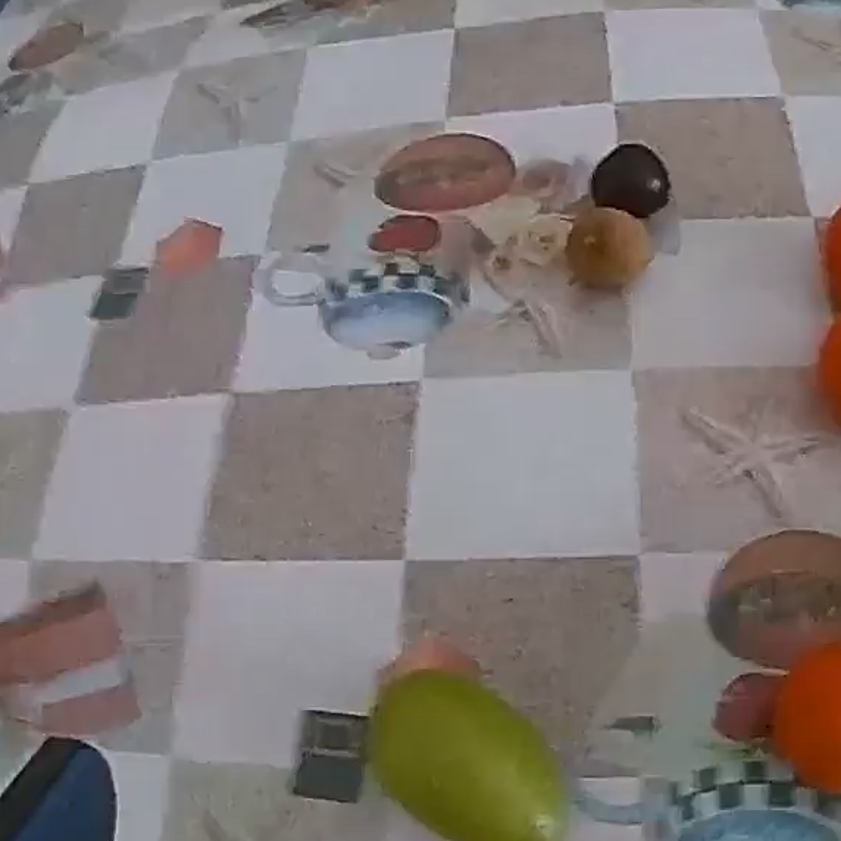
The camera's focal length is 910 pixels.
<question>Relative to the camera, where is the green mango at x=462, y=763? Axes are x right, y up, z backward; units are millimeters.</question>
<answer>[-4, -65, -201]</answer>
